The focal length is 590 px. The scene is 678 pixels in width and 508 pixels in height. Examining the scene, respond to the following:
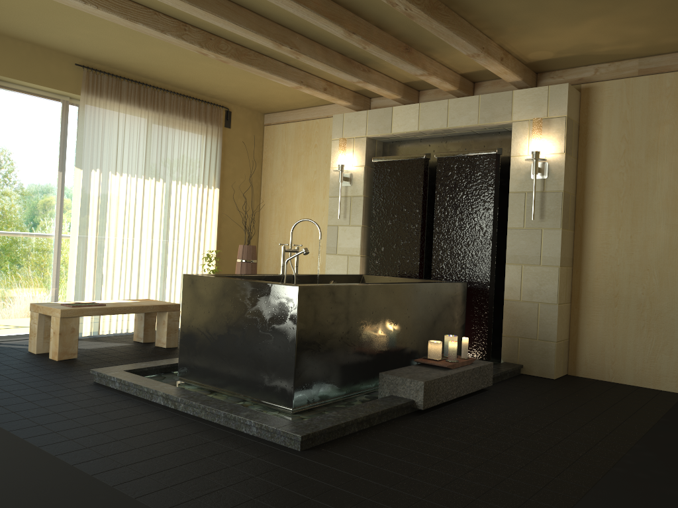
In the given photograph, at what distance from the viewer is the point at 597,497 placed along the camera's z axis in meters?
2.41

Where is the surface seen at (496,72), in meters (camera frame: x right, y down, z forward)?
(1.31, -1.44, 4.88)

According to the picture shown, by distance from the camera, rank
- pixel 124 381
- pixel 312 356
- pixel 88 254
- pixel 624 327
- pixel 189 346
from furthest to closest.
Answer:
pixel 88 254 → pixel 624 327 → pixel 189 346 → pixel 124 381 → pixel 312 356

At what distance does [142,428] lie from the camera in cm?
300

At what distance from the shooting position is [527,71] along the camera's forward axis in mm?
5122

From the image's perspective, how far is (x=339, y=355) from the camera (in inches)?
144

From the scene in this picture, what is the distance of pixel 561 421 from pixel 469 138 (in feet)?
9.78

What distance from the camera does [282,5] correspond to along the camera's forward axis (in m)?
3.75

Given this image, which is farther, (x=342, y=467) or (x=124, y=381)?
(x=124, y=381)

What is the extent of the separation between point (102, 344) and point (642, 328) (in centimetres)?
464

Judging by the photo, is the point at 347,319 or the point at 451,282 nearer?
the point at 347,319

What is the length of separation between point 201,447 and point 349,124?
164 inches

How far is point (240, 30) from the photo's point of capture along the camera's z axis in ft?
13.9

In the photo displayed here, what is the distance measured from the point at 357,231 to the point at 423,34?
7.19 ft

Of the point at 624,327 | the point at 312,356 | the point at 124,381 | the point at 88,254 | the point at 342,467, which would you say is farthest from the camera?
the point at 88,254

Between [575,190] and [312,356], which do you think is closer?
[312,356]

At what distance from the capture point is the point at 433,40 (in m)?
4.64

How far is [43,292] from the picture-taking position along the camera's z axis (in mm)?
5533

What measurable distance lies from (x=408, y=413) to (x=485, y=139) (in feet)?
9.87

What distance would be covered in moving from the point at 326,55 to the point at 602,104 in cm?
235

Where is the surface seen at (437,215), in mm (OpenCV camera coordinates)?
(930, -280, 5517)

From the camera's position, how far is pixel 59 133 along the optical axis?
560cm

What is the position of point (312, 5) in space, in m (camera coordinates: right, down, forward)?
(-0.17, -1.56, 3.82)
